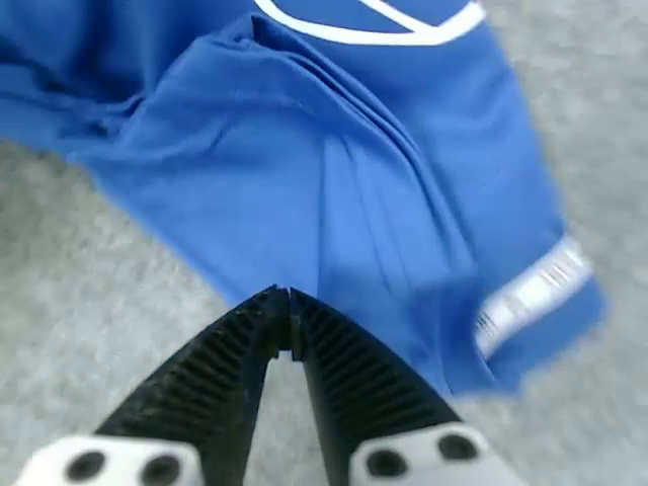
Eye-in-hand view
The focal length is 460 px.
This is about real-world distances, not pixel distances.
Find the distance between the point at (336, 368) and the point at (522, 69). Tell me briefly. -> Around 11.7 centimetres.
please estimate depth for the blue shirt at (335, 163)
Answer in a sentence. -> It's about 14.7 centimetres away.
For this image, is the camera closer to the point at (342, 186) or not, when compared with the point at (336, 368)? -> nope
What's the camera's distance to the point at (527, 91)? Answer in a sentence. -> I'd say 15.5 centimetres.
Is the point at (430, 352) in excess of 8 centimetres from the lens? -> yep
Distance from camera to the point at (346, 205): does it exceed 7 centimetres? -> yep
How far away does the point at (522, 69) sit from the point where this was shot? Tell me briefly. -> Roughly 15.2 centimetres.
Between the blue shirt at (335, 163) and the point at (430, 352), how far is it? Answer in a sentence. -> They're about 7.0 centimetres apart.
